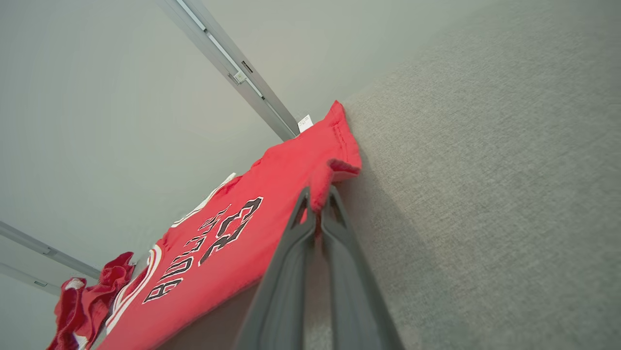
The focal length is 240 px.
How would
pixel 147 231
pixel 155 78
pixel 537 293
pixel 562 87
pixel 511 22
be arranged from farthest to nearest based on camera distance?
pixel 147 231 → pixel 155 78 → pixel 511 22 → pixel 562 87 → pixel 537 293

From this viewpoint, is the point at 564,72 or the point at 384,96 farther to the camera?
the point at 384,96

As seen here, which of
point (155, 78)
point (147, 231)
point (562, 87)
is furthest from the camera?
point (147, 231)

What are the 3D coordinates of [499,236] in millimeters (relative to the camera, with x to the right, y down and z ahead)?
(111, 36, 136)

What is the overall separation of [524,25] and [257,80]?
53.0 cm

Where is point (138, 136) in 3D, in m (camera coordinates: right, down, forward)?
(-0.464, -0.103, 0.641)

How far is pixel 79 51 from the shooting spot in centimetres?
51.7

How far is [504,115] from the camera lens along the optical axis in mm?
186

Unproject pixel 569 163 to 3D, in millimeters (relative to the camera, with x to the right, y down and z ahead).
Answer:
(158, -7, 138)

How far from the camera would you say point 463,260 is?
0.457 feet

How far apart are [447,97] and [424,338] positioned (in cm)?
21.5

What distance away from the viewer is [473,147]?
184 millimetres

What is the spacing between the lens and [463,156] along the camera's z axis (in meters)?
0.183

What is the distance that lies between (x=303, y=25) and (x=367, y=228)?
1.792ft

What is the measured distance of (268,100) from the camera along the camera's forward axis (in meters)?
0.650

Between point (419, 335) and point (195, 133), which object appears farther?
point (195, 133)

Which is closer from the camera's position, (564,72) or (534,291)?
(534,291)

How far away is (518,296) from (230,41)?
0.656 metres

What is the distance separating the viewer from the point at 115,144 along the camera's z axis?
643 mm

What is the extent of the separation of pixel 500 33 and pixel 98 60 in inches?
30.01

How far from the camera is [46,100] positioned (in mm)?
558

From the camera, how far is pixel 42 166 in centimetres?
64.7

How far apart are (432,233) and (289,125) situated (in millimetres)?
584
